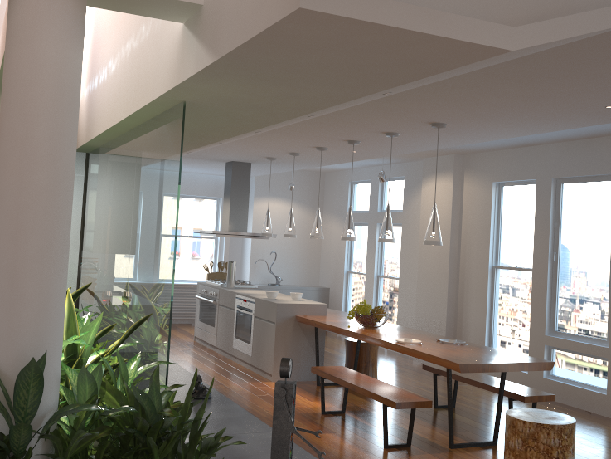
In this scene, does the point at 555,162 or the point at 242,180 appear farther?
the point at 242,180

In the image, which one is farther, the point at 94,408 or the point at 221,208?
the point at 221,208

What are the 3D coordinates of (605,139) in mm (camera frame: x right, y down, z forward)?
(2965, -885, 7242)

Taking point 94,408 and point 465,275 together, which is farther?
point 465,275

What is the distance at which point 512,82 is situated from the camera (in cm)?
436

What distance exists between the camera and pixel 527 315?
27.0 ft

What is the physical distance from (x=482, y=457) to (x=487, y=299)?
3.51 metres

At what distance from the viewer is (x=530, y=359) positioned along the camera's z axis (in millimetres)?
5656

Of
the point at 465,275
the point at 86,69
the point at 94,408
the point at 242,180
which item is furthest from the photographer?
the point at 242,180

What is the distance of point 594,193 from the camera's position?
24.4 ft

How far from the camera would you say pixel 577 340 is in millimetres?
7514

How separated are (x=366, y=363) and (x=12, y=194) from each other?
18.1ft

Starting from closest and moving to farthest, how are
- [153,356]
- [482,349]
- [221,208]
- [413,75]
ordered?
[413,75], [153,356], [482,349], [221,208]

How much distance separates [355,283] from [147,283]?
7.39m

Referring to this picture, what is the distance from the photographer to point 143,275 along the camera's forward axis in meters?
4.79

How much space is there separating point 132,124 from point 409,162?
5867 millimetres

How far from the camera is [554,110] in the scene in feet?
16.9

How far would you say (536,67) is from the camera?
157 inches

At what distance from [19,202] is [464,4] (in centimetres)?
198

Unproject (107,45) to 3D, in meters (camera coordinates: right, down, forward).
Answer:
(-1.58, -1.46, 5.81)

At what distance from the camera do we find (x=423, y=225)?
9820mm

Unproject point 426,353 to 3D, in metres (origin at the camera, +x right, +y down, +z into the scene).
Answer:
(0.93, 0.95, 5.69)

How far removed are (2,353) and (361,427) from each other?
144 inches
